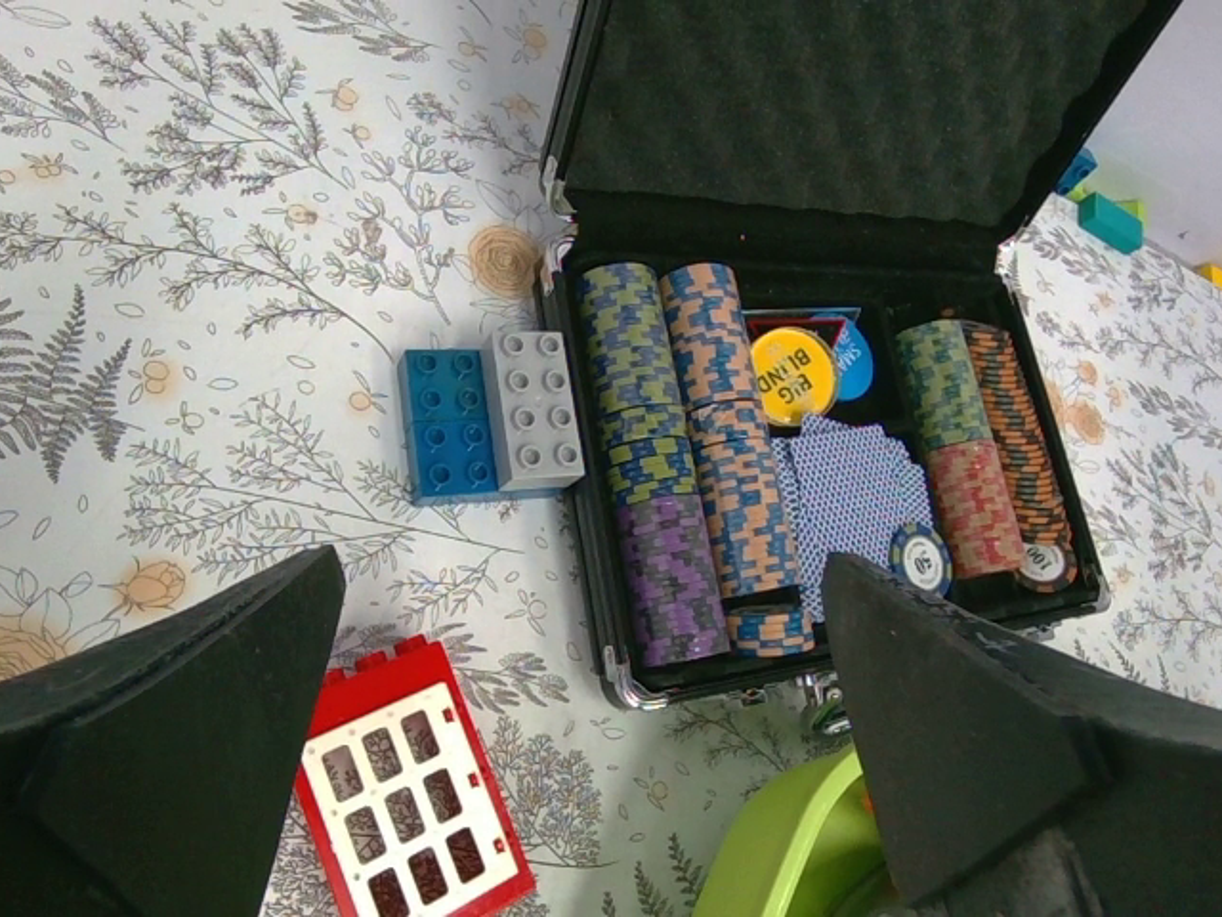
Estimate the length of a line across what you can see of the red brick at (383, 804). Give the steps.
Actual span ≈ 6.2 cm
Opposite edges: (312, 832), (487, 765)
Span in pixels = √((487 - 312)² + (832 - 765)²) = 187 px
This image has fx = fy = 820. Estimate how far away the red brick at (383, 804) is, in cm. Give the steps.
Depth = focal length · actual span / span in pixels = 820 · 6.2 / 187 = 27.2 cm
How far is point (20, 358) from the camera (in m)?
0.302
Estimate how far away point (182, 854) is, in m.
0.092
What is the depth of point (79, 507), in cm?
29.6
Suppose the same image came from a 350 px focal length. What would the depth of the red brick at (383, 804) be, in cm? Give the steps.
Depth = focal length · actual span / span in pixels = 350 · 6.2 / 187 = 11.6 cm
